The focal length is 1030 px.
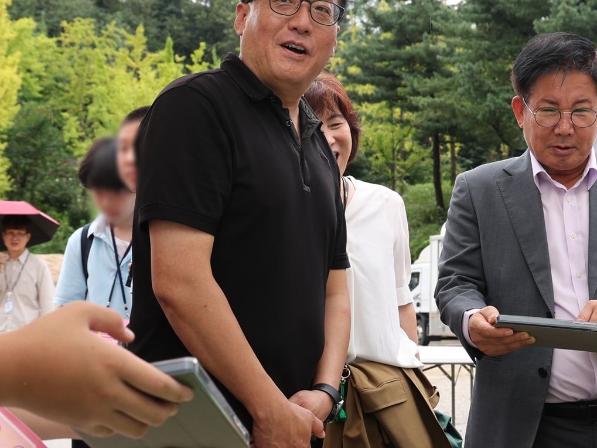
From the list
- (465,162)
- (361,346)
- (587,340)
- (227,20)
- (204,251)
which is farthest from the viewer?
(465,162)

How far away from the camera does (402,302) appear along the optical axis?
12.7ft

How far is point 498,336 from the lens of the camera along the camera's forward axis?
242 cm

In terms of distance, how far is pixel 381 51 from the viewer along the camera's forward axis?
29.6m

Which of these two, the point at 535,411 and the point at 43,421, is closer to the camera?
the point at 43,421

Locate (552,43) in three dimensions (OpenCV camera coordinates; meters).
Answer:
(0.69, -0.49, 2.78)

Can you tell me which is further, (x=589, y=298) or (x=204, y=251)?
(x=589, y=298)

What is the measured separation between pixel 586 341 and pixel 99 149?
1.83 metres

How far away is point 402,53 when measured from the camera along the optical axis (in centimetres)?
2941

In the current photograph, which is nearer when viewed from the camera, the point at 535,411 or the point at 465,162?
the point at 535,411

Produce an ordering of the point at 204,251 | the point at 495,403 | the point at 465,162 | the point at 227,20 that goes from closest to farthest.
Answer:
1. the point at 227,20
2. the point at 204,251
3. the point at 495,403
4. the point at 465,162

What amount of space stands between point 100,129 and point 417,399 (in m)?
2.85

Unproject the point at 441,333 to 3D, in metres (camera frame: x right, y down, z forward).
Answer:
(2.39, 1.83, 16.97)

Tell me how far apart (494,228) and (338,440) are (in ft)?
2.94

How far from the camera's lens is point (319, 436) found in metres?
2.07

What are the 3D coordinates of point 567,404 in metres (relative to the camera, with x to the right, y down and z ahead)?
(0.70, 0.47, 2.61)

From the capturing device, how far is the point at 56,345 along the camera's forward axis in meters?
0.86

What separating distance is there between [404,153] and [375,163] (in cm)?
189

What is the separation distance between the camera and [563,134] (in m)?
2.75

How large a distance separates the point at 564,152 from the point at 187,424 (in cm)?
194

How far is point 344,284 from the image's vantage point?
241 centimetres

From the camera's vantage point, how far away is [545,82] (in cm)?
276

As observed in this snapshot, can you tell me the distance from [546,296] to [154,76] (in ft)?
6.94
